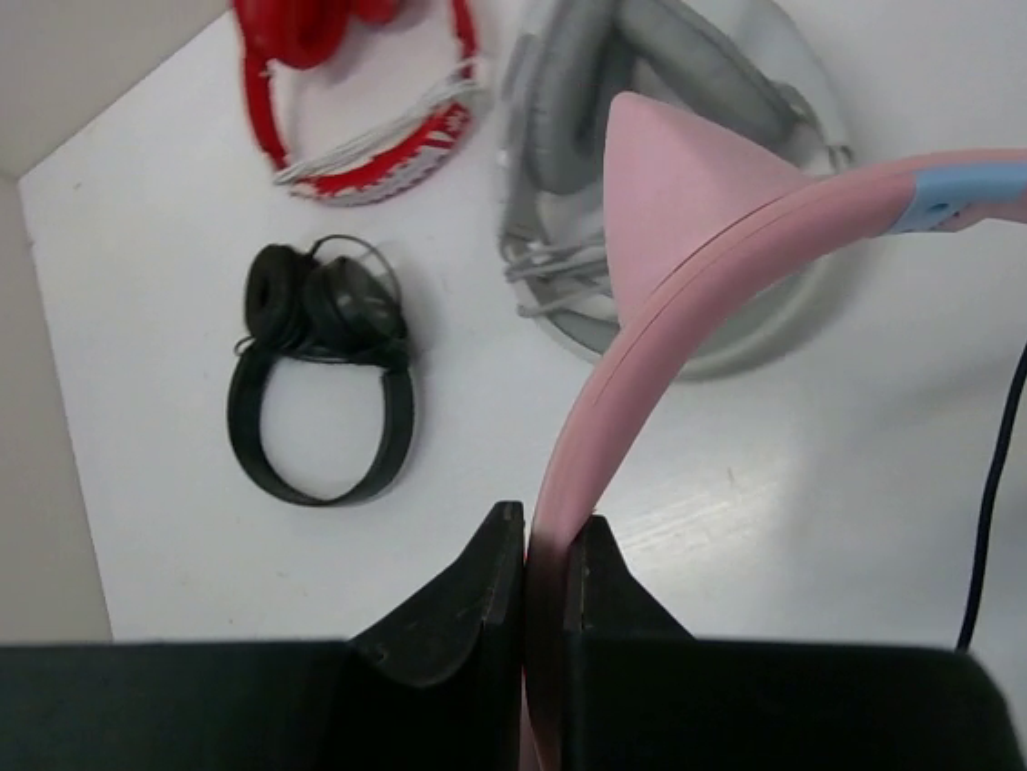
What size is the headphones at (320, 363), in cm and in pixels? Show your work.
True size ≈ 19.3 cm
Opposite edges: (320, 239), (320, 506)
Size in pixels = 506 - 239 = 267 px
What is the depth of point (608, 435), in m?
0.122
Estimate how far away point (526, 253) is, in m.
0.419
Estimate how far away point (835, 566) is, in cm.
37.3
